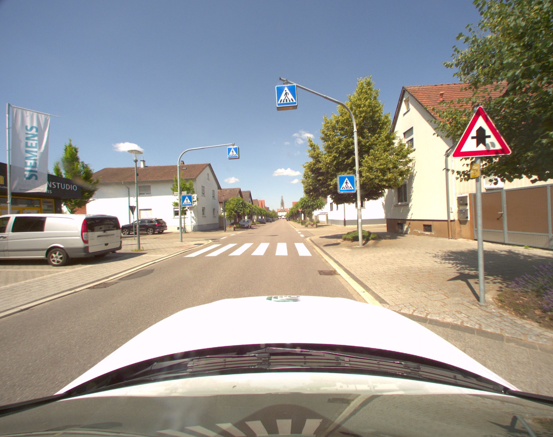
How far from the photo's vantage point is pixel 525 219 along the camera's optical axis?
646 centimetres

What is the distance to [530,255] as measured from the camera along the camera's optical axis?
5.65m

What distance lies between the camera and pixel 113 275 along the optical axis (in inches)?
245

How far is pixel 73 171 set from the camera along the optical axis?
16.5 meters

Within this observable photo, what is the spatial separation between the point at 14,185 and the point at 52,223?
5.07 meters

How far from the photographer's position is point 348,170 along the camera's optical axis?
39.7 ft

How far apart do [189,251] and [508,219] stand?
13.1 meters

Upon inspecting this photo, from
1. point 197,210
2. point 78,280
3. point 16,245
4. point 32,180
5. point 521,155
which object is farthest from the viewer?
point 197,210

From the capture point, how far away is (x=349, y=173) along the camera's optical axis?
1104 centimetres

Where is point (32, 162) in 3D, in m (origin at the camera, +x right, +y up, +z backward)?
(-12.03, 2.59, -10.03)

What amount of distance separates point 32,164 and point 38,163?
21 cm

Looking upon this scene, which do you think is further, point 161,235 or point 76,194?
point 161,235

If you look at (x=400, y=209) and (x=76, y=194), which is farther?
(x=76, y=194)

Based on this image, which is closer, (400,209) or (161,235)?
(400,209)

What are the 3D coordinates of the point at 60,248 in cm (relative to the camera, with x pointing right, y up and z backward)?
(-786, -110, -738)

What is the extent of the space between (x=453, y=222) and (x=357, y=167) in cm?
498

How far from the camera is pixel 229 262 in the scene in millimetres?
7267

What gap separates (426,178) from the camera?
1055 cm

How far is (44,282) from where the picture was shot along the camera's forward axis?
5.56m

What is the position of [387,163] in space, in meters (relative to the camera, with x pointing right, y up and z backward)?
(5.12, 2.54, -9.91)

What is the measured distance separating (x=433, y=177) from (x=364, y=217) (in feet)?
52.6

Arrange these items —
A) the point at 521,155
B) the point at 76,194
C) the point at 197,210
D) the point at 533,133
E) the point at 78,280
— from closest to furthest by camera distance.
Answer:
the point at 533,133 → the point at 521,155 → the point at 78,280 → the point at 76,194 → the point at 197,210

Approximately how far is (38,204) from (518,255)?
25688mm
